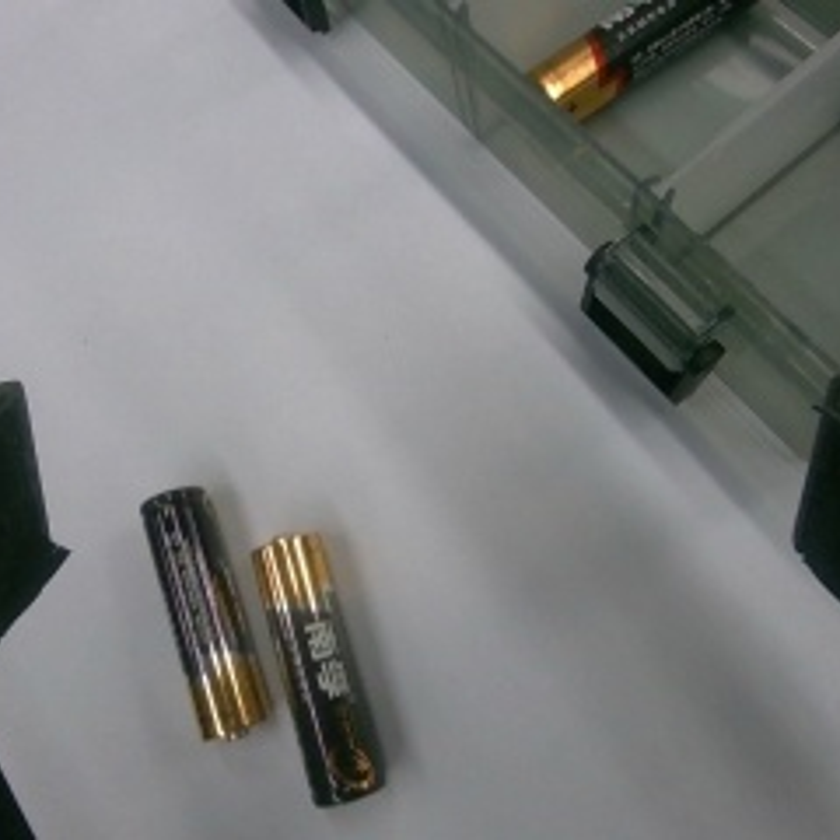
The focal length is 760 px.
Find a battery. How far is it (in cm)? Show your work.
Pixel: (330, 715)
Opposite edges: (285, 676), (352, 659)
Size in pixels = sqrt((352 - 285)^2 + (676 - 659)^2) = 69 px
Real size: about 1.3 cm
Distance from the camera = focal length * real size / size in pixels = 760 * 1.3 / 69 = 14.3 cm
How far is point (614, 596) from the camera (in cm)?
14.2
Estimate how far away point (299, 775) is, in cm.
15.0
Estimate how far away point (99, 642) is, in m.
0.166
